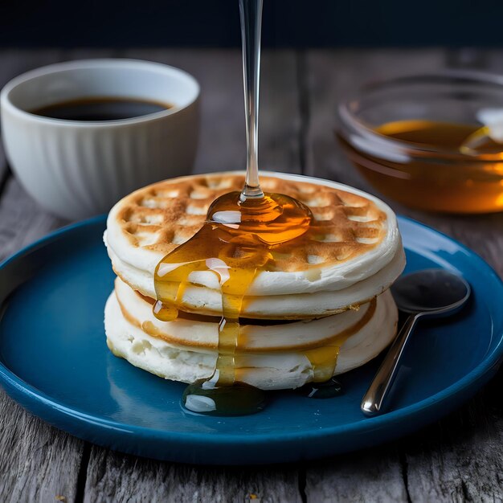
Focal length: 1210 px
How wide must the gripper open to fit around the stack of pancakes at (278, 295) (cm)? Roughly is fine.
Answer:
10
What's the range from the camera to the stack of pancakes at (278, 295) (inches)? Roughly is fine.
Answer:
16
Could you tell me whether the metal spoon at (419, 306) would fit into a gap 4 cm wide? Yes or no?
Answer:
yes
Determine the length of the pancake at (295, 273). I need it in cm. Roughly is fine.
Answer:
11
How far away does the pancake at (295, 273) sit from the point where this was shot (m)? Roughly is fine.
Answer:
0.41
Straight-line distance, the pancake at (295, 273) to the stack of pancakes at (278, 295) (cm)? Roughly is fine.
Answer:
1
